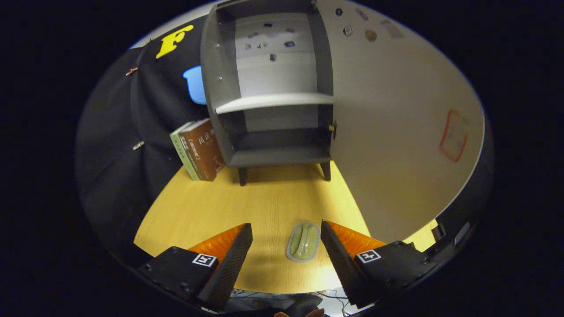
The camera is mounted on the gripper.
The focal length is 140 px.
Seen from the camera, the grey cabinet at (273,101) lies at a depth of 344 millimeters.
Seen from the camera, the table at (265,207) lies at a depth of 440 millimeters.
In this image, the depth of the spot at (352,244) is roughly 82 millimeters.
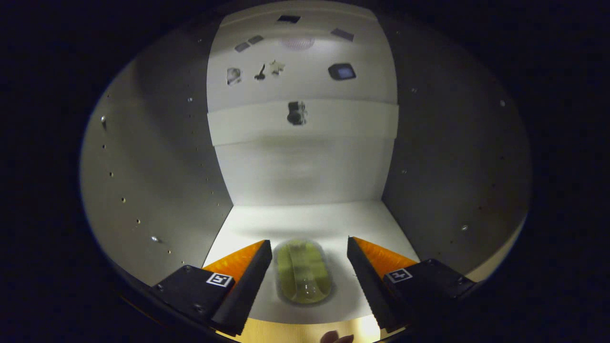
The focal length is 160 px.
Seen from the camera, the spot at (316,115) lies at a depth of 230 millimeters.
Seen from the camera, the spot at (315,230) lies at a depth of 248 millimeters.
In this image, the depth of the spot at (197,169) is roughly 210 millimeters.
